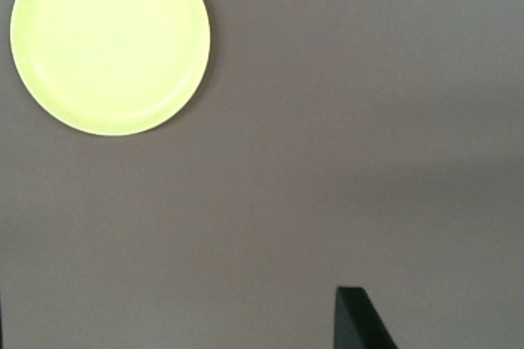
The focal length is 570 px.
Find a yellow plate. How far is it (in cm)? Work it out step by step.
Position in the image: (109, 27)
Endpoints: (11, 35), (209, 35)
Apparent size = 209 − 11 = 198 px
Actual size ≈ 18.4 cm
Distance from the camera = focal length × actual size ÷ apparent size = 570 × 18.4 ÷ 198 = 53.0 cm
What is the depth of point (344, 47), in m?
0.531
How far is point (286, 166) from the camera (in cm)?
55.4
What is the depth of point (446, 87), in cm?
53.5
